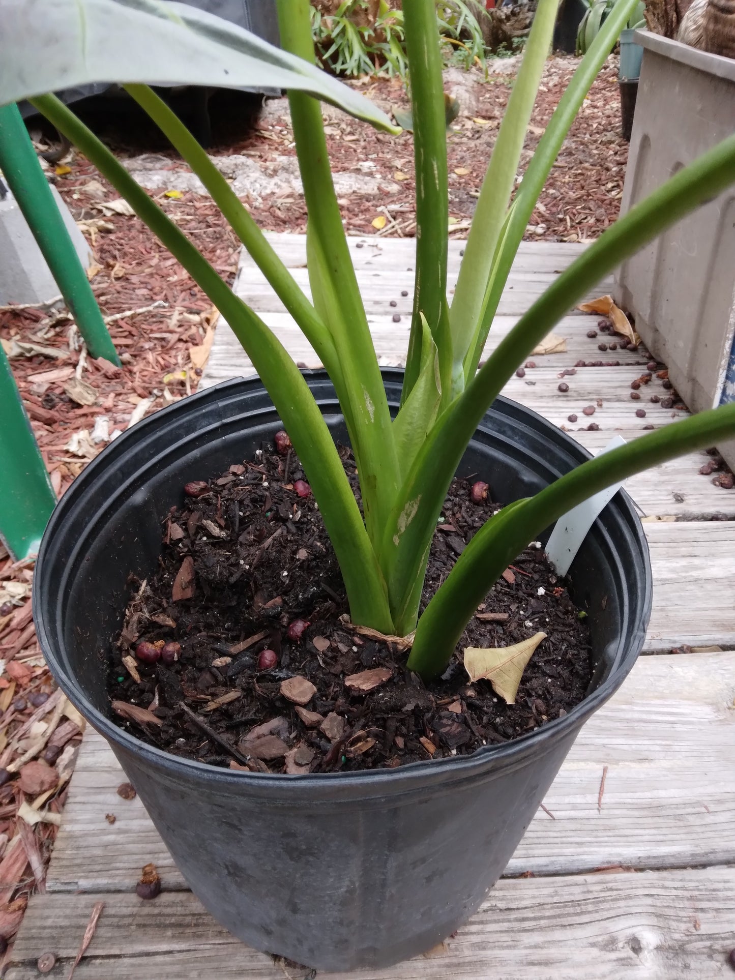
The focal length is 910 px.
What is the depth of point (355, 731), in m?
0.436
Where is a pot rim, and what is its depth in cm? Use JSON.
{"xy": [364, 775], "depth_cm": 34.5}
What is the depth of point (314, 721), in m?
0.445
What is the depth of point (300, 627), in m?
0.490
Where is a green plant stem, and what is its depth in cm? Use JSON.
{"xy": [271, 377], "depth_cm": 38.8}
